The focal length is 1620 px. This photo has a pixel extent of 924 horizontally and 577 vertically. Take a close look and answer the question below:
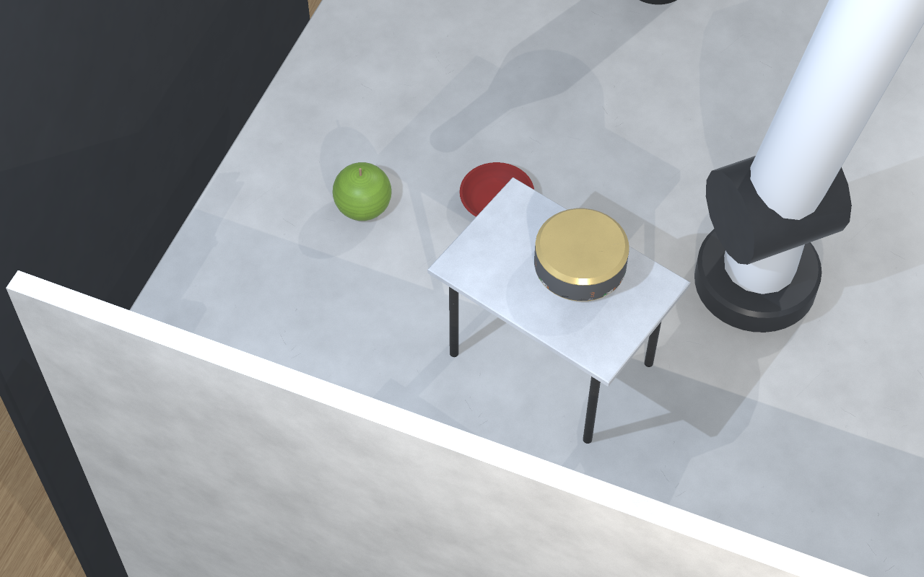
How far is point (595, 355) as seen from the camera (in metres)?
1.438

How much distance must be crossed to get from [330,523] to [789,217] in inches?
20.40

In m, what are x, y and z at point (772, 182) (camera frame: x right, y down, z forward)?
(0.279, -0.096, 1.456)

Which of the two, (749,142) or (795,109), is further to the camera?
(749,142)

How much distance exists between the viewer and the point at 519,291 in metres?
1.476

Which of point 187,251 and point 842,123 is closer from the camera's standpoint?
point 842,123

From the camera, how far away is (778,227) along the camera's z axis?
1495mm

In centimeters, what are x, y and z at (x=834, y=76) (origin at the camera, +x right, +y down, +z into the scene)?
(29.6, -16.9, 128.5)

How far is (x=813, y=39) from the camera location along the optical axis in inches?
51.26

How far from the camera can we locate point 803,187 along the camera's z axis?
4.722 ft

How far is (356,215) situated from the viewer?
5.481 ft

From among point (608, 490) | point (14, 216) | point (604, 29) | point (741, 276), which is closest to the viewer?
point (608, 490)

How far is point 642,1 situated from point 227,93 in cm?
60.0

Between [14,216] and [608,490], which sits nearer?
[608,490]

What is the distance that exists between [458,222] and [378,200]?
0.302 feet

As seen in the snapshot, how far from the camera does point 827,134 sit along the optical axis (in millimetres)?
1355

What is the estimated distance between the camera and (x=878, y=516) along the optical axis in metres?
1.514

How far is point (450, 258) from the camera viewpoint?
1.495m

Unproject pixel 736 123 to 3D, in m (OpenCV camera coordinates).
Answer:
(0.301, -0.181, 1.774)

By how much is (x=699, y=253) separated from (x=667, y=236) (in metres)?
0.061

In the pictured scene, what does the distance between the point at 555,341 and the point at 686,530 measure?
0.242 m

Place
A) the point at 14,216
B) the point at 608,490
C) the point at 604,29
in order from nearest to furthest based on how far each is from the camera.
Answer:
1. the point at 608,490
2. the point at 14,216
3. the point at 604,29

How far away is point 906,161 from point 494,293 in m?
0.544
